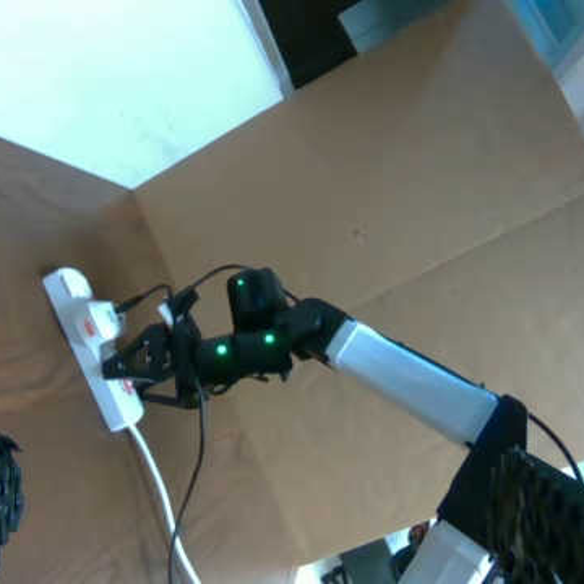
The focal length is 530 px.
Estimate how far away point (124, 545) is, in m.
0.56
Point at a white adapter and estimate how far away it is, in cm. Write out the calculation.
Pixel: (93, 323)
Endpoints: (66, 267), (137, 418)
Apparent size = √((137 - 66)² + (418 - 267)²) = 167 px
Actual size ≈ 20.4 cm
Distance = focal length × actual size / apparent size = 530 × 20.4 / 167 = 64.7 cm
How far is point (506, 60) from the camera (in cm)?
88.9
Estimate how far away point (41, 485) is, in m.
0.48
